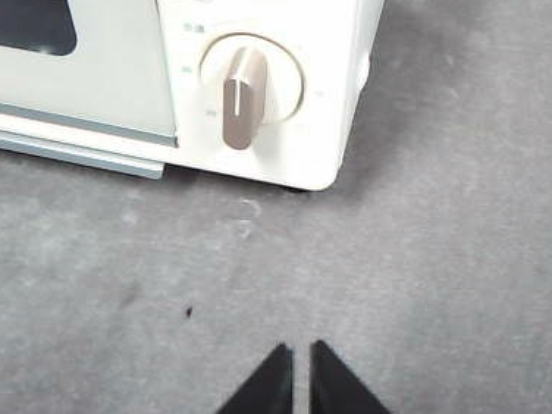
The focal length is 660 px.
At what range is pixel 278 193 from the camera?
0.296 meters

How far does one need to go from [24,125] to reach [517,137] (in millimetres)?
226

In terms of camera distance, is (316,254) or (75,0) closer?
(75,0)

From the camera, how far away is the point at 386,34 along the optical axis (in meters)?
0.374

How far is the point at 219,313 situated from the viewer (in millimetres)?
256

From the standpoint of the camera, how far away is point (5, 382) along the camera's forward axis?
0.776 feet

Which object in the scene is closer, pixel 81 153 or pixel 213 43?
pixel 213 43

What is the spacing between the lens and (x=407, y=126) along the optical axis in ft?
1.065

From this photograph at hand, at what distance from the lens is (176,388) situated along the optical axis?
236mm

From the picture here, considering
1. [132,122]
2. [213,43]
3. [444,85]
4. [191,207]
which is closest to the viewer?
[213,43]

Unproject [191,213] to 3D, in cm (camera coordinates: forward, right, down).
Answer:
(28.8, -3.7, 0.3)

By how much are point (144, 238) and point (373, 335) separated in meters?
0.103

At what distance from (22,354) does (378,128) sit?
0.187 metres

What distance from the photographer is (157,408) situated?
0.231 m

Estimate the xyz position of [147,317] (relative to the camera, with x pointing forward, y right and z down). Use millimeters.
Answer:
(254, -49, 42)

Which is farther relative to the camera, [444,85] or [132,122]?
[444,85]

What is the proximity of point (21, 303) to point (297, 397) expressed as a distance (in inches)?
4.41

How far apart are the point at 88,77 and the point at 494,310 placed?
0.588ft

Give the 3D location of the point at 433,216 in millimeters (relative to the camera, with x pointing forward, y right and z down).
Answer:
(288, 69, 4)

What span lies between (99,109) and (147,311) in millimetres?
81

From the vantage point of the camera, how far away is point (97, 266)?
0.884ft

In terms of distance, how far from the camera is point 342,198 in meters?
0.294

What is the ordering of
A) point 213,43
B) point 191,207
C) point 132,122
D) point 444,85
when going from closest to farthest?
point 213,43, point 132,122, point 191,207, point 444,85
